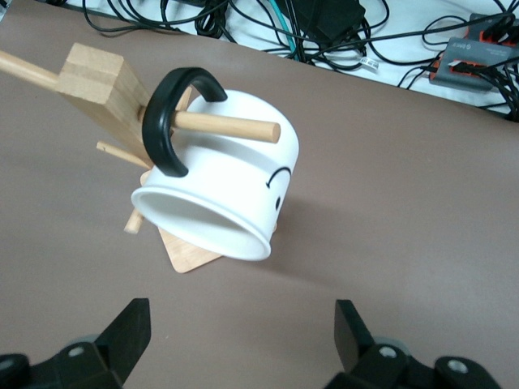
Looking through the camera, the cup located at (223, 190) is about 181 mm away.
The cup located at (223, 190) lies to the gripper's left.
In the end effector frame, the vertical misalignment between the approach axis and the cup located at (223, 190) is 65 mm up.
